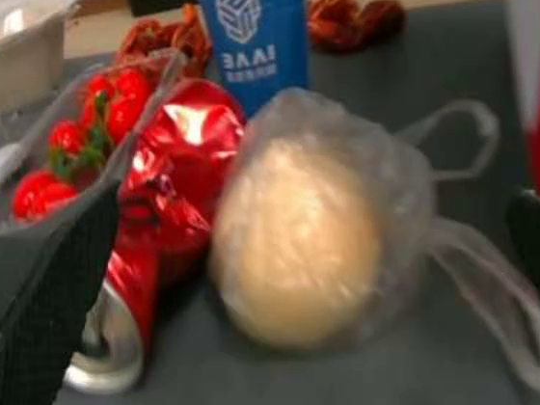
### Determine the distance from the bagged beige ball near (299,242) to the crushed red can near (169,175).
Roughly 3.1 in.

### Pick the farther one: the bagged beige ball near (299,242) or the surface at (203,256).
The surface at (203,256).

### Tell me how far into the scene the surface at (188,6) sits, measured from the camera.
Roughly 19.7 in.

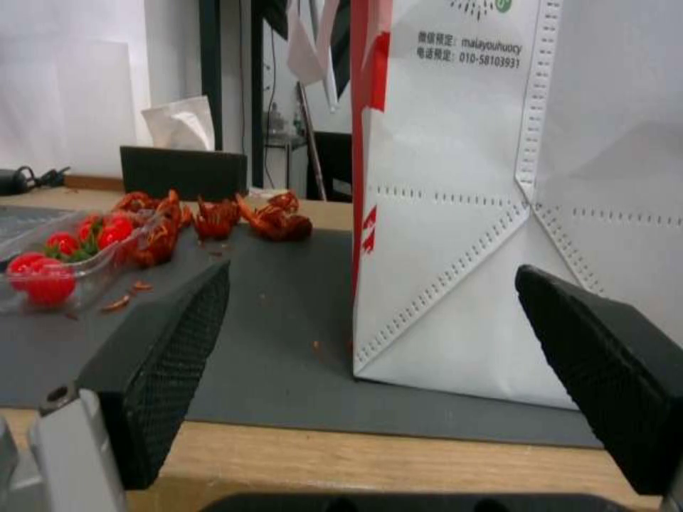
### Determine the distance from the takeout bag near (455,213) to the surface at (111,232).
Roughly 13.8 in.

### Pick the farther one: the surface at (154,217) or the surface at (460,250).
The surface at (154,217).

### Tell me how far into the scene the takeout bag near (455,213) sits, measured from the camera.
Roughly 7.8 in.

